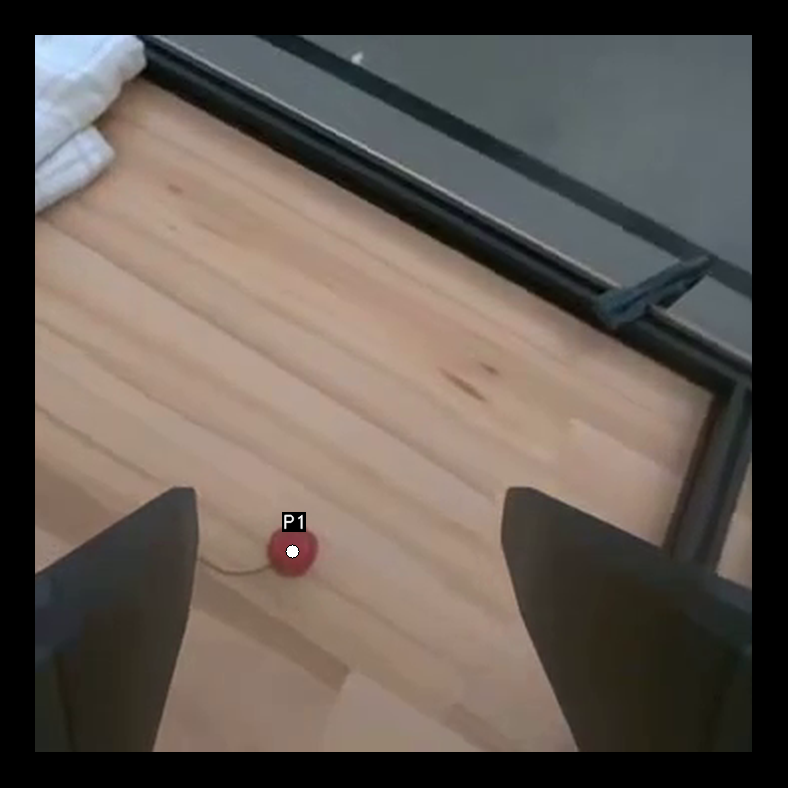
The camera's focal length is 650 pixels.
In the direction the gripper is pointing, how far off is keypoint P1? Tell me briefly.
176 millimetres in the pointing direction.
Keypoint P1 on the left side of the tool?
yes
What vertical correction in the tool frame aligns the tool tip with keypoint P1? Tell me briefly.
Just 128 millimetres down.
